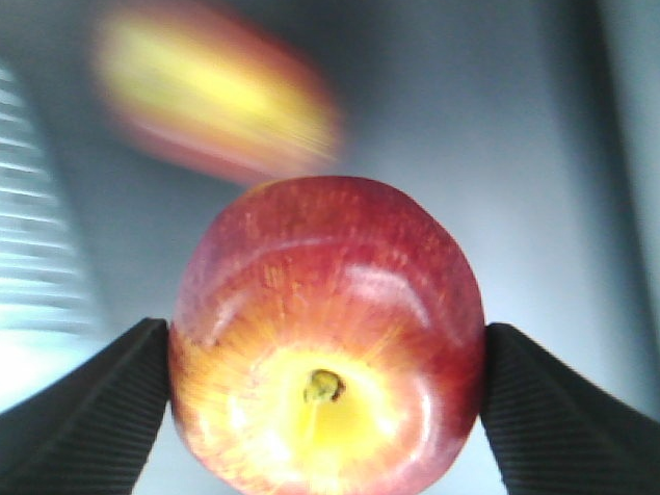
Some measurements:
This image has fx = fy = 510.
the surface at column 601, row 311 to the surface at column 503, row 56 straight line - 145mm
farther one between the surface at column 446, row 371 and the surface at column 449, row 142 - the surface at column 449, row 142
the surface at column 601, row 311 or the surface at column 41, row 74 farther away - the surface at column 41, row 74
